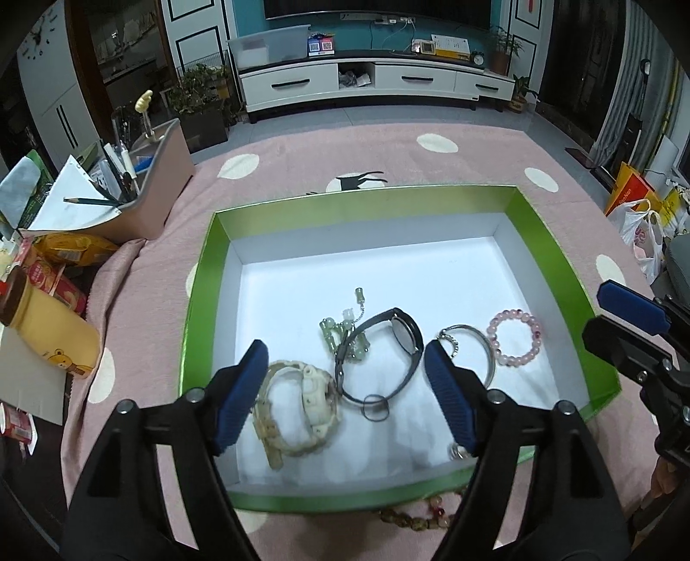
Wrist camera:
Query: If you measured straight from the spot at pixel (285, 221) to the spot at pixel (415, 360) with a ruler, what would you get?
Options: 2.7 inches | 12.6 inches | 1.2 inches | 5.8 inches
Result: 5.8 inches
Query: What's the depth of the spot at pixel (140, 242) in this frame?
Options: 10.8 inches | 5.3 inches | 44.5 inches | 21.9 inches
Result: 10.8 inches
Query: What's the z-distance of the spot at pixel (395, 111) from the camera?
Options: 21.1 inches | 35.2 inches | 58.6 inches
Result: 58.6 inches
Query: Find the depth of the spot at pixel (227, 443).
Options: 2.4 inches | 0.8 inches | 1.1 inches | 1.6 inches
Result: 2.4 inches
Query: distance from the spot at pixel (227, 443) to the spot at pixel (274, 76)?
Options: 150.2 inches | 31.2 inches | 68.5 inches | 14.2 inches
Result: 68.5 inches
